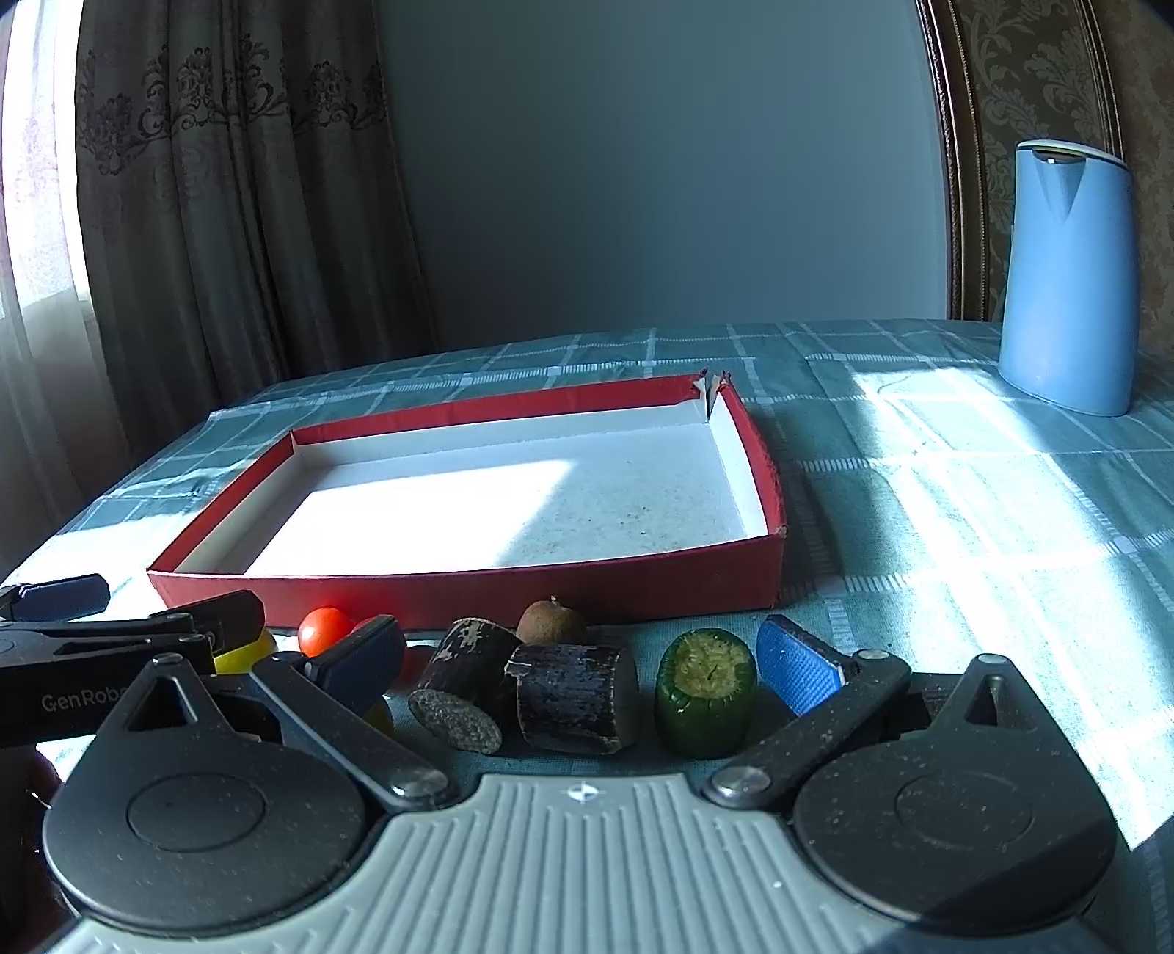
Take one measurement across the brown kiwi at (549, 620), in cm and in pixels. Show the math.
True size ~ 2.3 cm
Opposite edges: (519, 622), (584, 619)
Apparent size = sqrt((584 - 519)**2 + (622 - 619)**2) = 65 px
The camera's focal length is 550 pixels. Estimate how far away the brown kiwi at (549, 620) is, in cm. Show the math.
Distance from the camera = focal length * true size / apparent size = 550 * 2.3 / 65 = 19.5 cm
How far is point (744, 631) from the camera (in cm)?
20.0
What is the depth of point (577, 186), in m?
1.069
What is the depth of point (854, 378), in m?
0.413
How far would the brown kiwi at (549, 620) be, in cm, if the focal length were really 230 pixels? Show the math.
Distance from the camera = focal length * true size / apparent size = 230 * 2.3 / 65 = 8.1 cm
